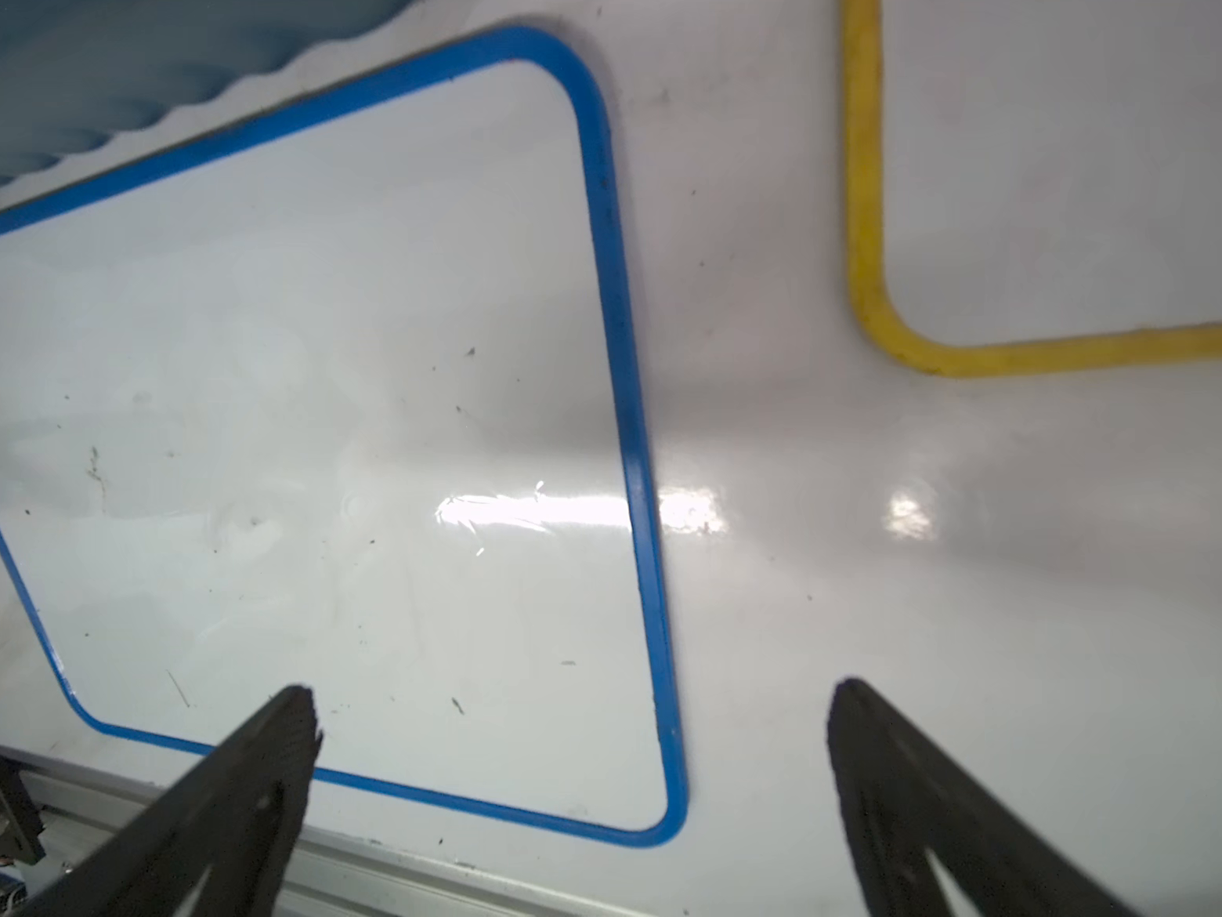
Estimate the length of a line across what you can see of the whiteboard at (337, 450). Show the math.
True size ≈ 22.3 cm
Endpoints: (217, 131), (474, 813)
Size in pixels = sqrt((474 - 217)^2 + (813 - 131)^2) = 729 px
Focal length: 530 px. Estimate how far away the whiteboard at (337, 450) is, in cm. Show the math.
Depth = focal length * true size / size in pixels = 530 * 22.3 / 729 = 16.2 cm
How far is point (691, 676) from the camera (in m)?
0.150
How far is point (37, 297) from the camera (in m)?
0.190
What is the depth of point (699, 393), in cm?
12.8
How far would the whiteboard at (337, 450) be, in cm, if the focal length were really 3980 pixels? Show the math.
Depth = focal length * true size / size in pixels = 3980 * 22.3 / 729 = 121.7 cm
